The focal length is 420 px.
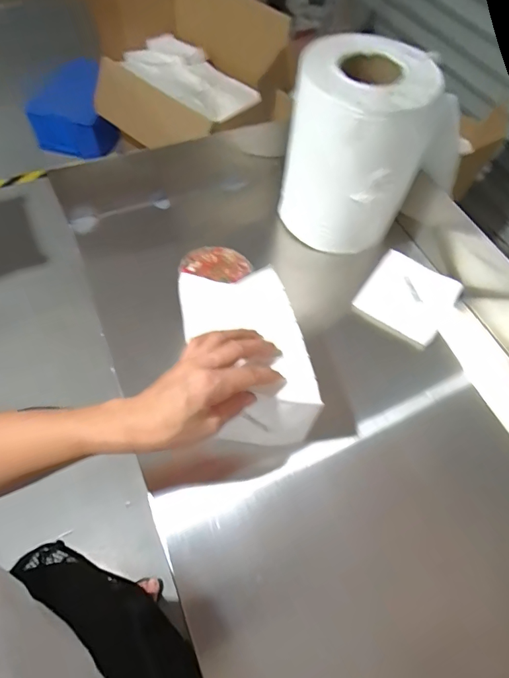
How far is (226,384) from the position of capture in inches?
13.75

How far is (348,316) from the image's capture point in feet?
2.821

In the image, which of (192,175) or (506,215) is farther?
(506,215)

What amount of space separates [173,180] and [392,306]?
41.4 cm

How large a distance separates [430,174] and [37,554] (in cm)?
67.5

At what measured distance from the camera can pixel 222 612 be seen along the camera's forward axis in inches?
31.86

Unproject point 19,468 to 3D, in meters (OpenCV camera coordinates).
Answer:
(-0.190, 0.104, 0.338)

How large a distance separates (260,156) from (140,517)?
1067mm

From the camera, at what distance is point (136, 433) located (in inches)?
13.45

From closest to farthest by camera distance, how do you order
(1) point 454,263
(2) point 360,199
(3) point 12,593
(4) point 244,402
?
(3) point 12,593 < (4) point 244,402 < (2) point 360,199 < (1) point 454,263

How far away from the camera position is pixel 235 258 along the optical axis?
52.1 centimetres

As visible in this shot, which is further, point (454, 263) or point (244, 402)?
point (454, 263)

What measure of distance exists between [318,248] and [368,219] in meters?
0.110

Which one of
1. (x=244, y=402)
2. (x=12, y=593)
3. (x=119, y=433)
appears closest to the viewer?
(x=12, y=593)

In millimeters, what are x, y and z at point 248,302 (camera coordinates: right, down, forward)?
(-7, -40, 461)

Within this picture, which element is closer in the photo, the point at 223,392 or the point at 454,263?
the point at 223,392

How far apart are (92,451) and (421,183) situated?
0.584 meters

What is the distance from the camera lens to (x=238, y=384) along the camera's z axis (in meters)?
0.355

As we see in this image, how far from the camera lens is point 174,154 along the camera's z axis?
0.655 meters

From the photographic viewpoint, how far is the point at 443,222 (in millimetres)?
632

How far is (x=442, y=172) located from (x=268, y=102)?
0.992 m

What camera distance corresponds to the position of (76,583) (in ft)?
1.324

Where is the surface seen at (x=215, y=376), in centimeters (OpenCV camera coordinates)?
(-3.2, 3.2, 34.7)
